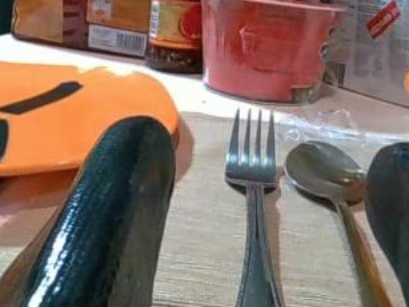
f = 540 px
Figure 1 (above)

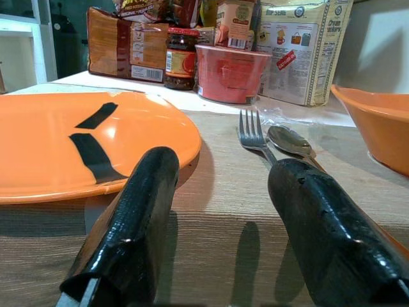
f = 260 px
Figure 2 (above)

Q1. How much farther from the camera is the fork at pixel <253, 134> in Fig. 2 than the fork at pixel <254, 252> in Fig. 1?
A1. 6.3 cm

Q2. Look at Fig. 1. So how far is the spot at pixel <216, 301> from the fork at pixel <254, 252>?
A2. approximately 3.0 cm

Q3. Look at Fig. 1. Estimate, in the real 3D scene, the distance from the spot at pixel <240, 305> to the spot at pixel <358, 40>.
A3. approximately 42.0 cm

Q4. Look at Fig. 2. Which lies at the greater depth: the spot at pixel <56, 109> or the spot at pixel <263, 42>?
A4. the spot at pixel <263, 42>

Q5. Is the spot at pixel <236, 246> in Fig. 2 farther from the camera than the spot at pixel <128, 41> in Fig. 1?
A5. no

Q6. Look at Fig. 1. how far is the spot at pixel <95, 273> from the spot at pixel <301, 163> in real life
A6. approximately 22.3 cm

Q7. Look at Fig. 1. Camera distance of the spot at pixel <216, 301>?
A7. approximately 17.1 cm

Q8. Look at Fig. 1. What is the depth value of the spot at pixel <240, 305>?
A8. approximately 16.8 cm

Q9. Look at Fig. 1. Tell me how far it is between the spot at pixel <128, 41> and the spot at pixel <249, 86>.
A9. approximately 19.8 cm

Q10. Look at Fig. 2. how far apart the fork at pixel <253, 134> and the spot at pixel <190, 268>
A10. approximately 14.2 cm

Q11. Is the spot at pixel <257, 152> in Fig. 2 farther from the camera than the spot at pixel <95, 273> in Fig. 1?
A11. yes

